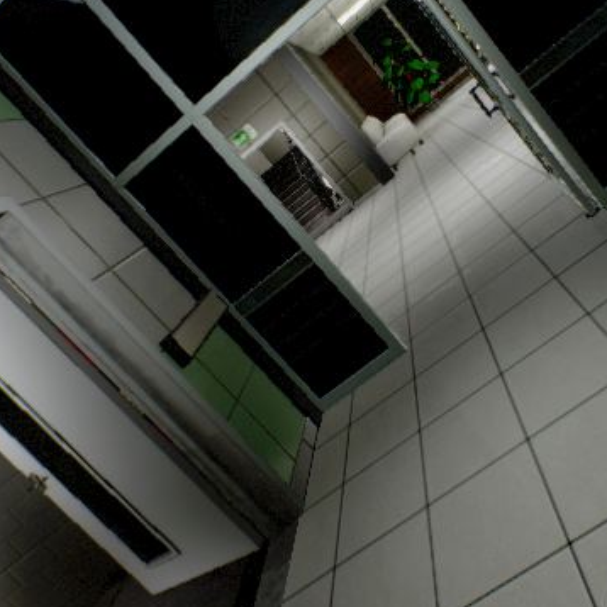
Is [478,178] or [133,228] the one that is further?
[478,178]

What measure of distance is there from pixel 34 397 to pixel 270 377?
4.27 feet

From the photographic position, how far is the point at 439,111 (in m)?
13.3

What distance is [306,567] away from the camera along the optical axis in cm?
271

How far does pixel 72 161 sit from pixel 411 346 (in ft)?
7.86

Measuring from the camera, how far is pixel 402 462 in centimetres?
273

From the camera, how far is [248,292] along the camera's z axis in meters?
3.65

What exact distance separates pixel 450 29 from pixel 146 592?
3.84 metres

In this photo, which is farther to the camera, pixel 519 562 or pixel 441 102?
pixel 441 102

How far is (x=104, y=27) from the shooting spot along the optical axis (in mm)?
3135

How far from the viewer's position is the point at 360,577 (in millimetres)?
2365

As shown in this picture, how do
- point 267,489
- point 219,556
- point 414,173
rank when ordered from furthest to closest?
point 414,173, point 219,556, point 267,489

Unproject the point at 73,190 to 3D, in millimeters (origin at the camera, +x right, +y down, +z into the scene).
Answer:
(-1292, -672, 3191)

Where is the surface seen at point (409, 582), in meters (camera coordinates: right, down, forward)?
(0.40, 0.98, 2.13)

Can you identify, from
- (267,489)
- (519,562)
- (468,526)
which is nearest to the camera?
(519,562)

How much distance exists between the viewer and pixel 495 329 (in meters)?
2.97

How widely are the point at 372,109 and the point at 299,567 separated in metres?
14.4

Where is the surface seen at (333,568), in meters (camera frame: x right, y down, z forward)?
(0.15, 1.09, 2.54)

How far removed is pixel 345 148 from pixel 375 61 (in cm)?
665

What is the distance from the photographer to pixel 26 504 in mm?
4418

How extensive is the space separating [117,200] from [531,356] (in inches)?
100

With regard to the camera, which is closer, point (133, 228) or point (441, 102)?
point (133, 228)

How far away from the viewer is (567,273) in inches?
112
